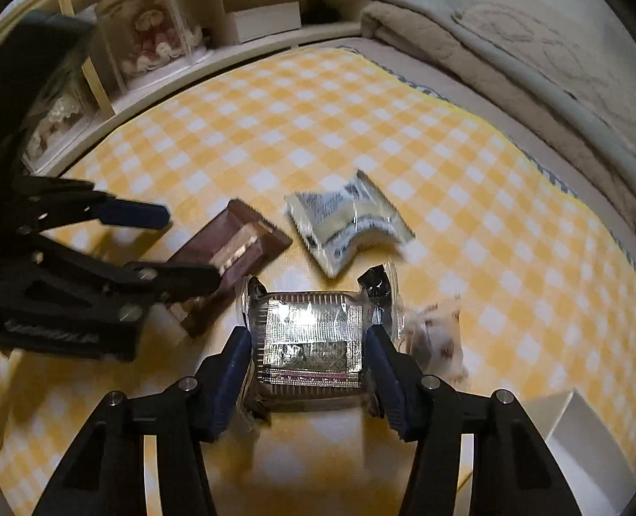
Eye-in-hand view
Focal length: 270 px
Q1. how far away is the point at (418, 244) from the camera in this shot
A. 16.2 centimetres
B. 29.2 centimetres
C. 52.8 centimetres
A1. A

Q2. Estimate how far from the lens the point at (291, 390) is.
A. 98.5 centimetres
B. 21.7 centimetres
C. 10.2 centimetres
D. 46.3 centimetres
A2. C

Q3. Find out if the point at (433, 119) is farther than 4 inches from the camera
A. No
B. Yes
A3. B

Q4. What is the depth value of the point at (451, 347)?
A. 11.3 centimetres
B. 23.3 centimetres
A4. A

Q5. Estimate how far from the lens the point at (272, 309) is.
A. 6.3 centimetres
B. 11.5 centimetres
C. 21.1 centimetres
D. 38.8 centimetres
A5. B

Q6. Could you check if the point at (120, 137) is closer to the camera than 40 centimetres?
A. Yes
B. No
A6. A

